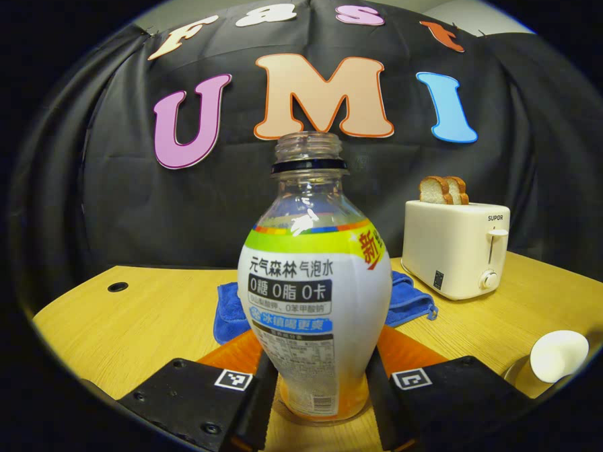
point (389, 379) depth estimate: 2in.
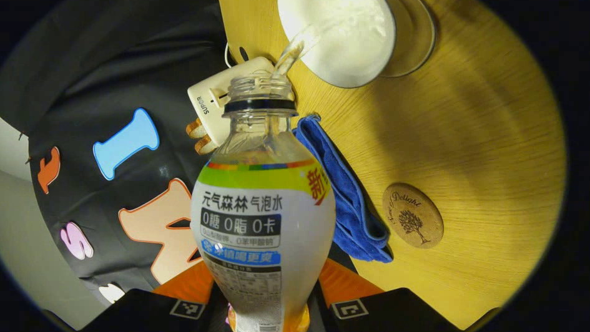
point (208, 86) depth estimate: 10in.
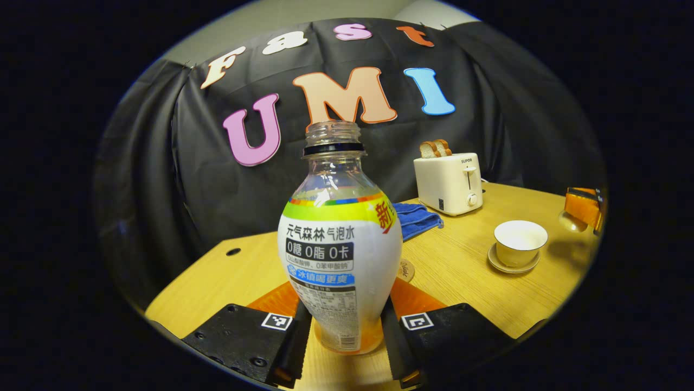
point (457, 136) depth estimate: 22in.
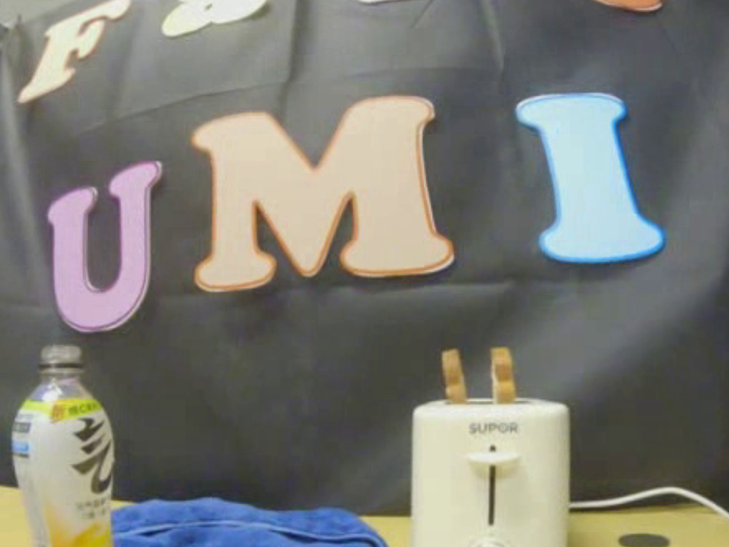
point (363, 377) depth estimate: 28in.
